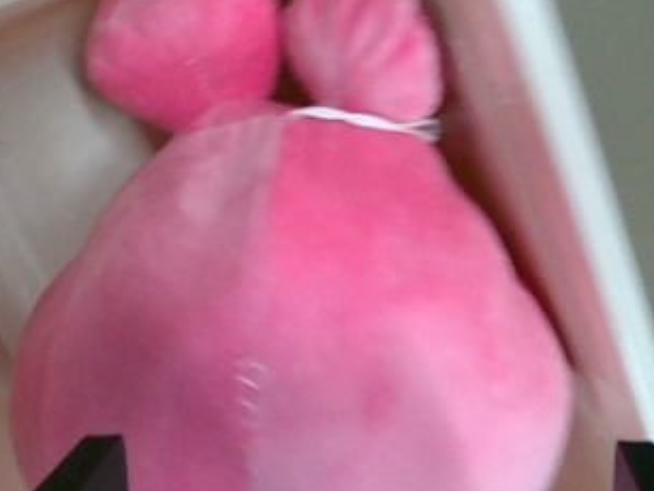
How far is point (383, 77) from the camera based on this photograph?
25.6 centimetres

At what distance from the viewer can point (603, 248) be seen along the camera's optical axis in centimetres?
24.4

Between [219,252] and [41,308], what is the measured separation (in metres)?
0.065

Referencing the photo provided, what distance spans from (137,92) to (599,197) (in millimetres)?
155

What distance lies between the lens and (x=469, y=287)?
230 millimetres

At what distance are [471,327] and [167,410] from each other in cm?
8.0

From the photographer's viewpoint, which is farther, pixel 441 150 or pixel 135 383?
pixel 441 150

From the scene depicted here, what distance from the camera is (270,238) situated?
0.213 metres

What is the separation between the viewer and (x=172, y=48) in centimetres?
26.8

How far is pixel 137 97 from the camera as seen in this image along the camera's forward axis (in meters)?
0.285

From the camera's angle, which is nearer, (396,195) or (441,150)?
(396,195)

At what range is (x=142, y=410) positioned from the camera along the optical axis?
0.705 feet

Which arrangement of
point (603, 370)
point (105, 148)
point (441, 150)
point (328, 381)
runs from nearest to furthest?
point (328, 381), point (603, 370), point (441, 150), point (105, 148)

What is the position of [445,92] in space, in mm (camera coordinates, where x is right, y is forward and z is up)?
(41, 281, 53)

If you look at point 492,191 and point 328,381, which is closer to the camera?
point 328,381

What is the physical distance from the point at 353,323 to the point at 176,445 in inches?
2.04

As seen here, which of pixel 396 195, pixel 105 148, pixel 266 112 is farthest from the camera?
pixel 105 148

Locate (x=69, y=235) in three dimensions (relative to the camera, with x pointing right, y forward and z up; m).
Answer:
(-0.100, 0.342, 0.005)

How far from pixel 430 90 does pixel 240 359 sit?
0.109m

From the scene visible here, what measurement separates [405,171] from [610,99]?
170mm

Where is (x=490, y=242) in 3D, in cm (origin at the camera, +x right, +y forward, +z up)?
(4.9, 24.5, 0.1)

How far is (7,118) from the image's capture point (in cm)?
32.2

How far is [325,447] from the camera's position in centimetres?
21.5
